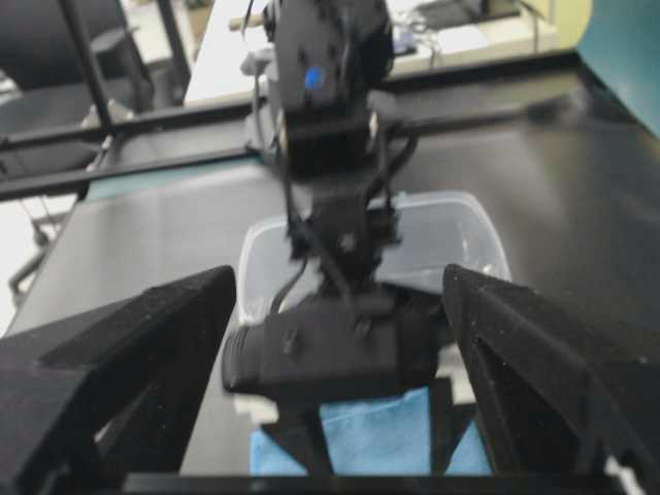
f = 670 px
| distant one of the point at <642, 254>, the point at <561, 355> | The point at <642, 254>. |
| distant one of the point at <282, 57>, the point at <593, 89> | The point at <593, 89>. |
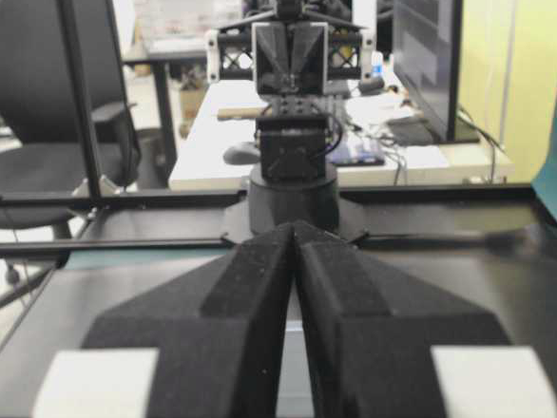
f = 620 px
| distant one of the point at <407, 317>, the point at <246, 119> | The point at <246, 119>. |
